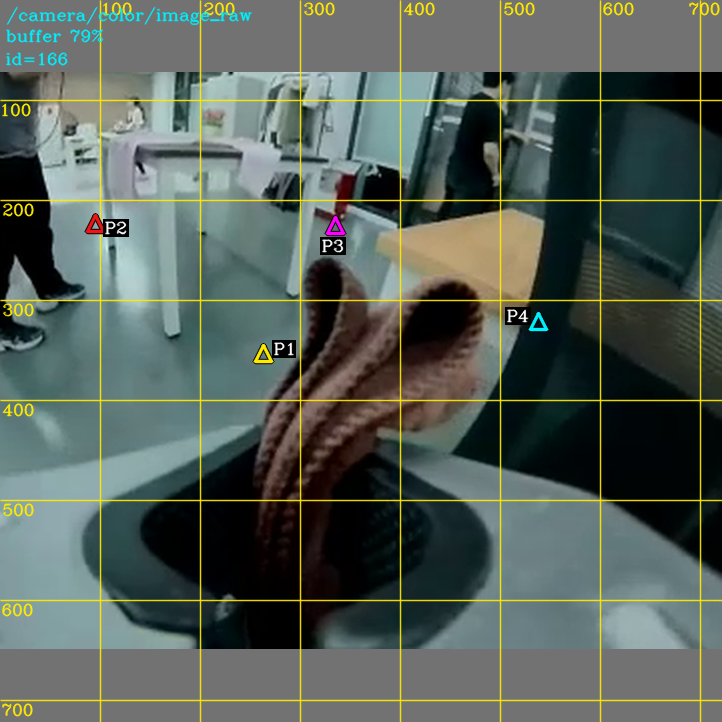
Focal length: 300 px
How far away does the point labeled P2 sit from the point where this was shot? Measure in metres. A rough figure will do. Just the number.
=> 1.7
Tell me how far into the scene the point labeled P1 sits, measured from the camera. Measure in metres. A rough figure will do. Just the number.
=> 1.2
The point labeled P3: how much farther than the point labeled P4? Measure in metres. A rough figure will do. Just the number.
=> 2.6
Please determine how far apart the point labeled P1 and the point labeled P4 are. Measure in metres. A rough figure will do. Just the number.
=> 1.1
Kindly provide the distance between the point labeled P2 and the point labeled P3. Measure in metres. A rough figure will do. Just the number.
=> 2.2
